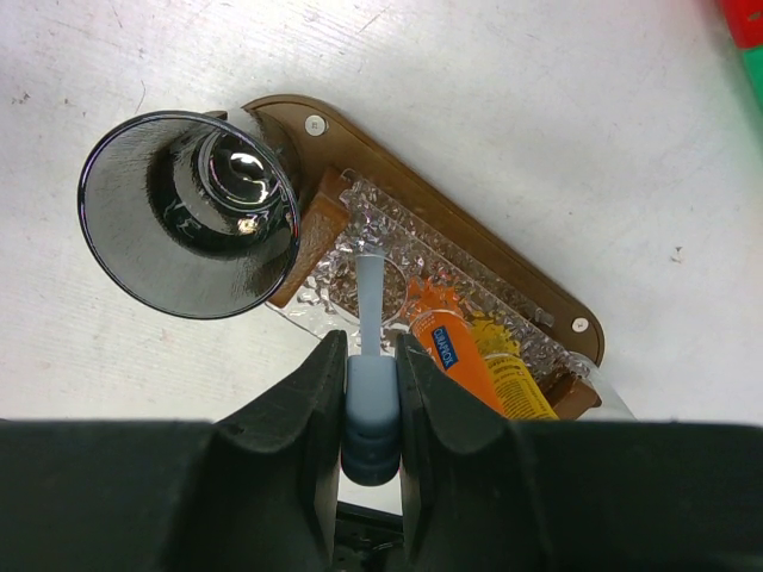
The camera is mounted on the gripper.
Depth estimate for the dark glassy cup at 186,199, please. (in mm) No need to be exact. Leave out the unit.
243

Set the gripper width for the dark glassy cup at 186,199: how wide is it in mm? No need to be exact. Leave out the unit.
80

